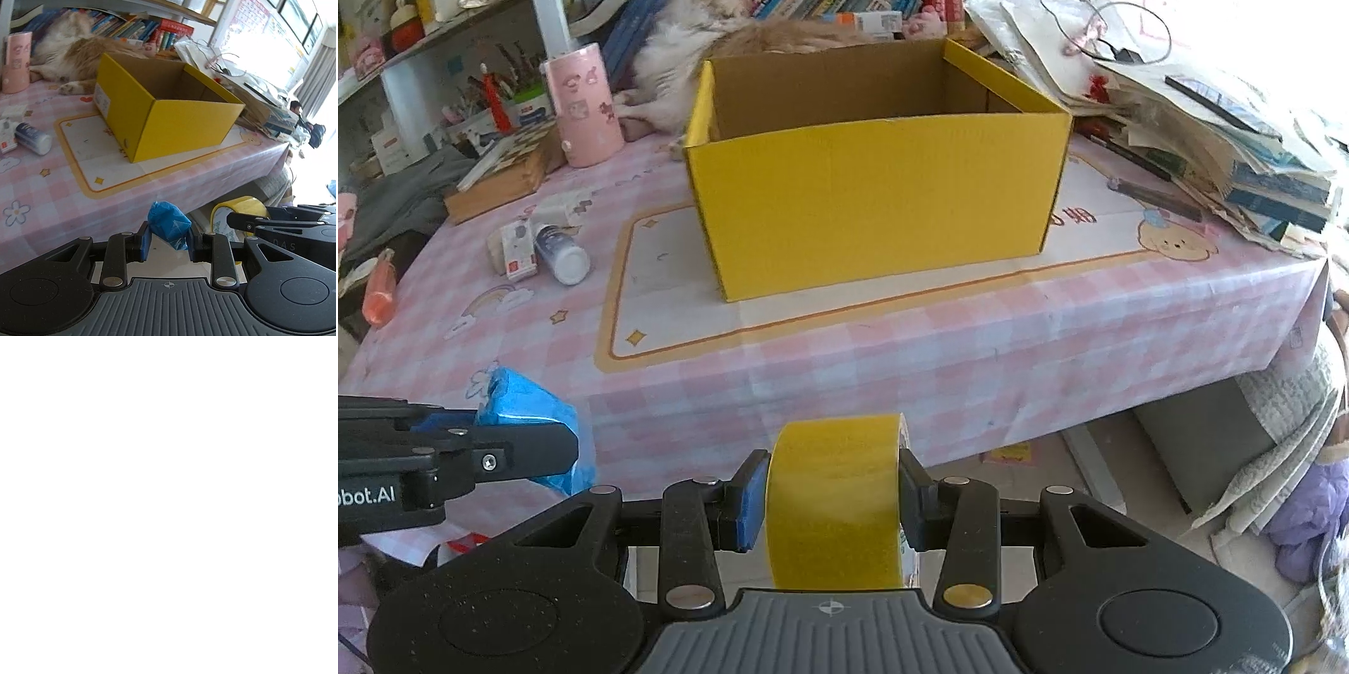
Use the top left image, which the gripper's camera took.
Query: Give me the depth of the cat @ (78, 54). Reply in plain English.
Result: The camera sees the cat @ (78, 54) at a depth of 43.6 cm.
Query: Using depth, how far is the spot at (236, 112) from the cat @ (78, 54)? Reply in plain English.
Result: The cat @ (78, 54) lies at a distance from the spot at (236, 112) of about 44.6 cm.
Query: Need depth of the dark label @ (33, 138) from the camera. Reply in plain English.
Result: In this image, the depth of the dark label @ (33, 138) is roughly 23.8 cm.
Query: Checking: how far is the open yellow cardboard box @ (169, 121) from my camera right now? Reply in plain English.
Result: The range from the camera to the open yellow cardboard box @ (169, 121) is 27.9 cm.
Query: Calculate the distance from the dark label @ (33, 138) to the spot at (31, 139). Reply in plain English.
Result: The vector from the dark label @ (33, 138) to the spot at (31, 139) has a length of 0.4 cm.
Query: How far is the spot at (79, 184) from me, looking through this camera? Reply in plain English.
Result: Relative to the camera, the spot at (79, 184) sits at a depth of 24.6 cm.
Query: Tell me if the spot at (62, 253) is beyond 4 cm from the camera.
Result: yep
